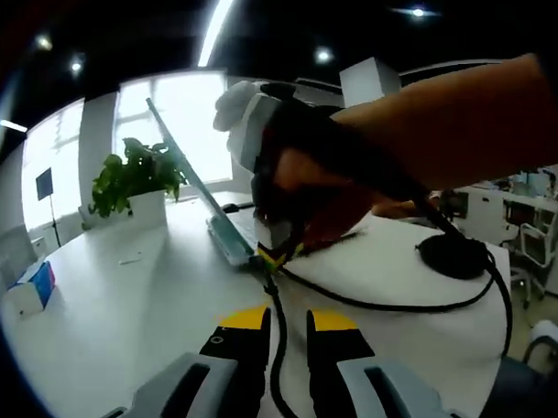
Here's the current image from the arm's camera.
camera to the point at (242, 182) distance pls 2.79 meters
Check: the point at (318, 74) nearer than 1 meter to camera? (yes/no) no
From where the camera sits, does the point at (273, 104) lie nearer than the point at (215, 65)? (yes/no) yes
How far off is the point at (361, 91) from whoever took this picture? 2.06 meters
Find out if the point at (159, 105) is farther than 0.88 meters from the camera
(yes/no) yes
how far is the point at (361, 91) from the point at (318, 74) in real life 1.15 meters
